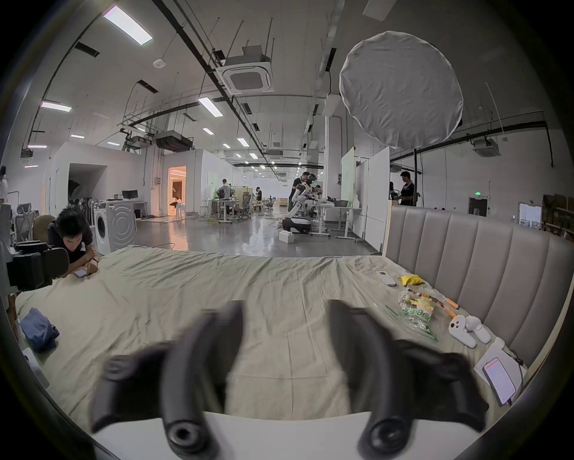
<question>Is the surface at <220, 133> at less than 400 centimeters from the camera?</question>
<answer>No</answer>
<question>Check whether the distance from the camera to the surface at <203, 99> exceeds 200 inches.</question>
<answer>No</answer>
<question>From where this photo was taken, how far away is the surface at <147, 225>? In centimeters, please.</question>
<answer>Around 454.6 centimeters</answer>
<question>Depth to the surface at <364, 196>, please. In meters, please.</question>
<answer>Around 3.441 meters</answer>
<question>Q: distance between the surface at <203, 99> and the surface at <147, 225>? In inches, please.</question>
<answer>Around 171.6 inches</answer>
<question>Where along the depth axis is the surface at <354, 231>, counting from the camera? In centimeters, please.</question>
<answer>Around 405.5 centimeters</answer>
